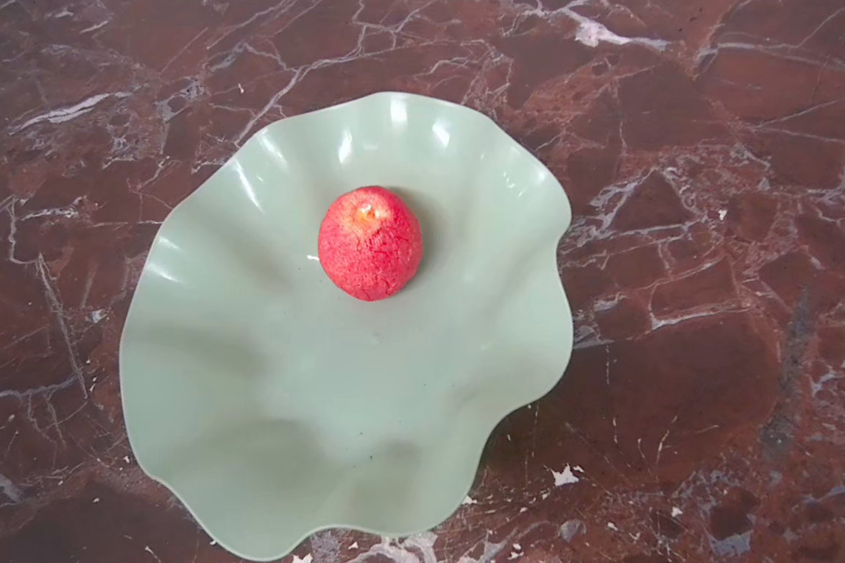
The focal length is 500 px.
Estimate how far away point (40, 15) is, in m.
0.525
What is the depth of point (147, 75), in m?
0.445
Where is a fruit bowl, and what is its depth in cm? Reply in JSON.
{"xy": [312, 409], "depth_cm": 28.2}
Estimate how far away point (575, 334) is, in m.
0.272
